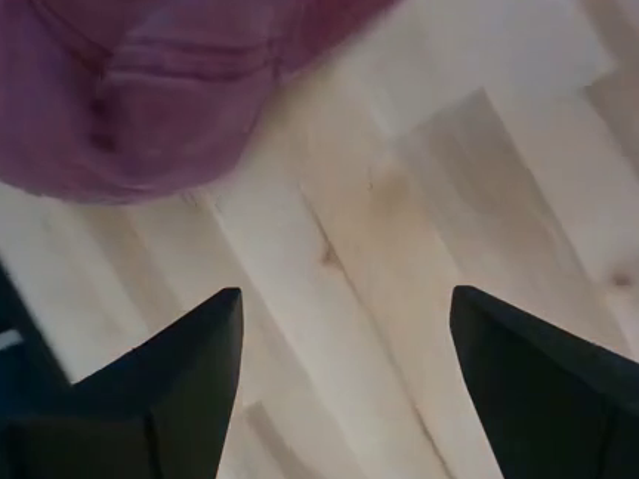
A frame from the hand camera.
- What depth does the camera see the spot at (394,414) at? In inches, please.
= 9.2
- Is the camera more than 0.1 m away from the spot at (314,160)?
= yes
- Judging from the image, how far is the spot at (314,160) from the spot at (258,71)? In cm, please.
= 4.9
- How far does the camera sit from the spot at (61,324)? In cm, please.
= 28.4
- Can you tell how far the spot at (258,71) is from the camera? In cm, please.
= 18.7
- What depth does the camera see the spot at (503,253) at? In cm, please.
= 20.4
